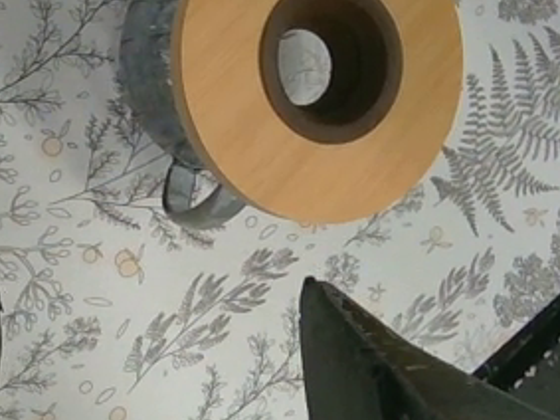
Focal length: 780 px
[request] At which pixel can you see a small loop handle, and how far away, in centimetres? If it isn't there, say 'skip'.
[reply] 196,193, 39 centimetres
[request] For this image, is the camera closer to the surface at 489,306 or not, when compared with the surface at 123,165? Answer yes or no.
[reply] no
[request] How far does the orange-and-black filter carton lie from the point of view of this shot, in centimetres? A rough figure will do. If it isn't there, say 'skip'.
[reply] skip
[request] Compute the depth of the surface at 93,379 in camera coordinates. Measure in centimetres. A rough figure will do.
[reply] 37
